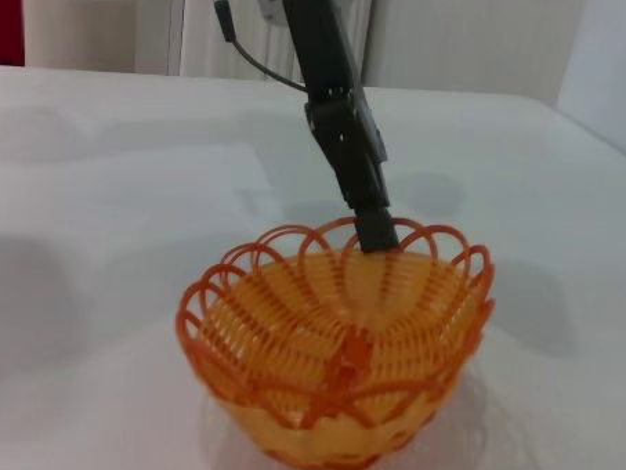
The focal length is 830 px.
Question: Of point column 33, row 28 and point column 563, row 412, which has the smaller depth?
Options: point column 563, row 412 | point column 33, row 28
Answer: point column 563, row 412

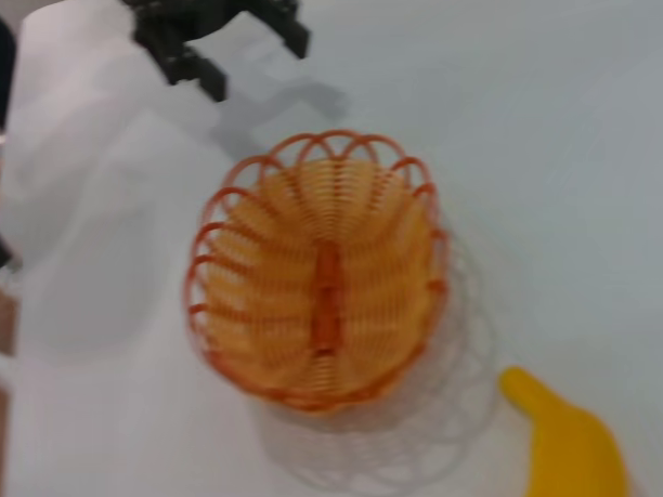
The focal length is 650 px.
Question: Of point column 361, row 436 and point column 50, row 286, which has the smaller depth?
Options: point column 50, row 286 | point column 361, row 436
Answer: point column 361, row 436

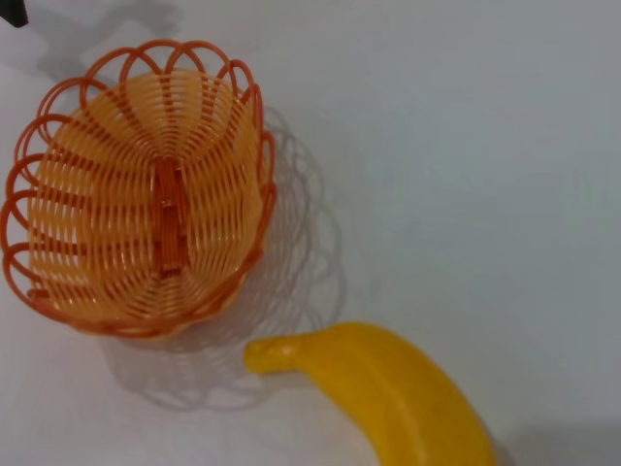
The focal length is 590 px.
Question: Of the basket at column 135, row 189 and point column 124, row 444, which has the smaller depth?
Options: point column 124, row 444 | the basket at column 135, row 189
Answer: point column 124, row 444

